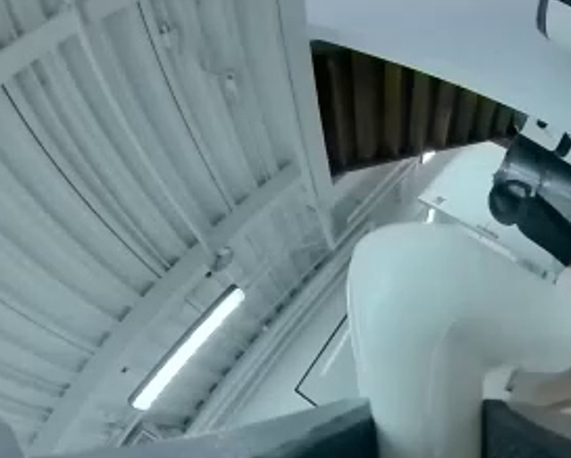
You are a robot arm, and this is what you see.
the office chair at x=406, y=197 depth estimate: no office chair visible
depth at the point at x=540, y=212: 1.0 meters
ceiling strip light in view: yes
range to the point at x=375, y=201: 3.6 meters
